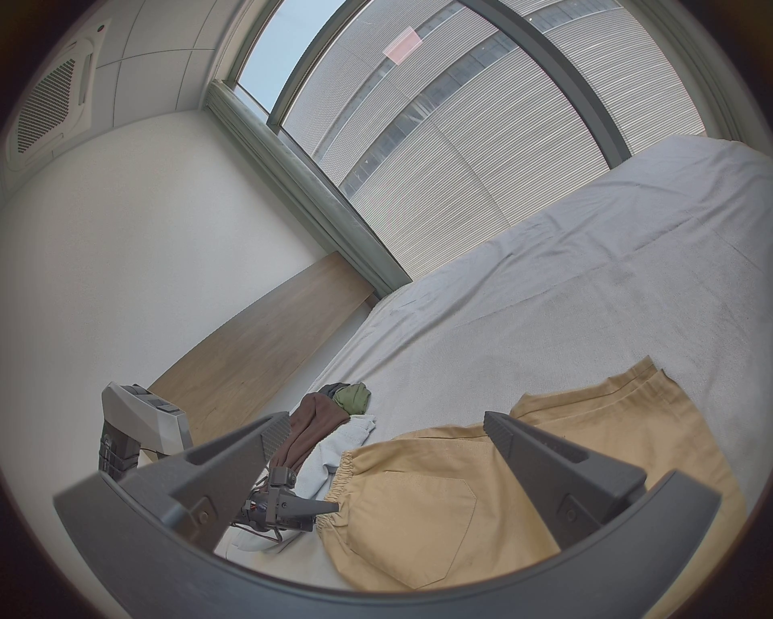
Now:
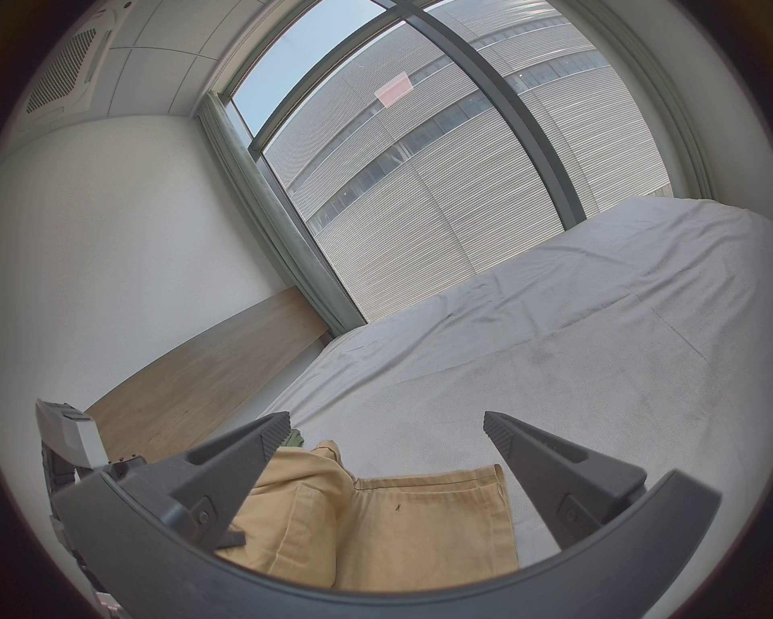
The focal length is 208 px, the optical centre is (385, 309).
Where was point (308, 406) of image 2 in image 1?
[369, 361]
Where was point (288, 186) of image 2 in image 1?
[312, 155]
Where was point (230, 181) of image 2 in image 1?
[255, 158]
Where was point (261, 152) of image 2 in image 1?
[280, 125]
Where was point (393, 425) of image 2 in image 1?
[474, 362]
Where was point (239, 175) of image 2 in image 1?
[263, 151]
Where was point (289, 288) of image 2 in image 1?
[330, 254]
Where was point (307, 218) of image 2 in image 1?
[336, 185]
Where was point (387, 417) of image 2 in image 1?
[465, 356]
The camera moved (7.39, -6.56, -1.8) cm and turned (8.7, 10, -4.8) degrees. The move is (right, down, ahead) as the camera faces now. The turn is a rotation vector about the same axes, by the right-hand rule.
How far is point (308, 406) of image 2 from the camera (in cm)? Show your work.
In image 1: (369, 361)
Lens distortion: too large to triangulate
Estimated depth ~ 65.6 cm
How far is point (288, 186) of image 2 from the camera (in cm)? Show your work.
In image 1: (312, 155)
Lens distortion: too large to triangulate
Estimated depth ~ 130.6 cm
